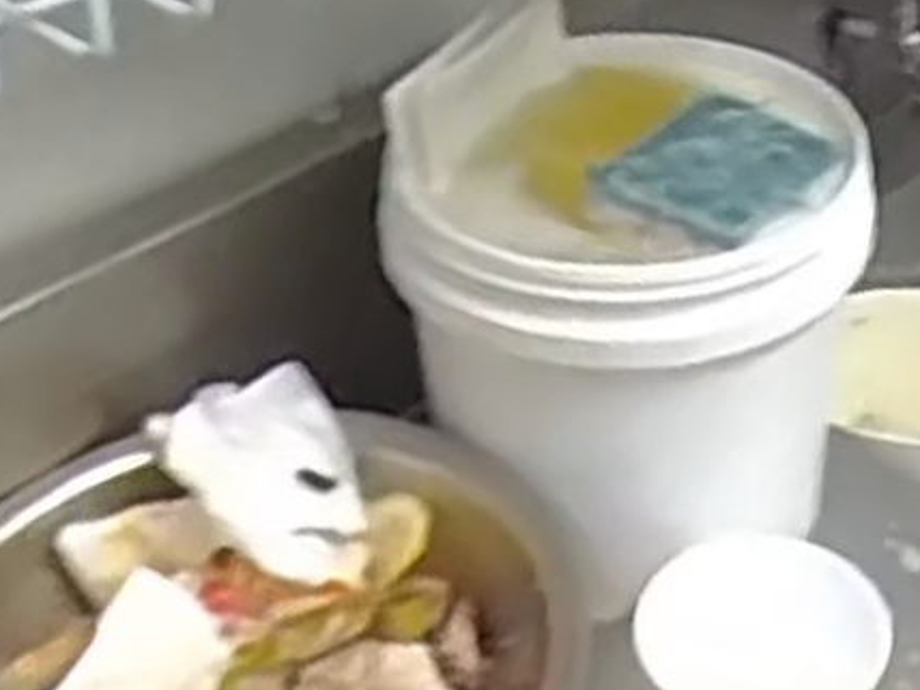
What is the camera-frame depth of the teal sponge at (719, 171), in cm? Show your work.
Edges: (590, 190), (849, 162)
True size across the line of sight ≈ 11.8 cm
Apparent size = √((849 − 590)² + (190 − 162)²) = 261 px
Focal length ≈ 1730 px
Depth = focal length × true size / apparent size = 1730 × 11.8 / 261 = 78.2 cm
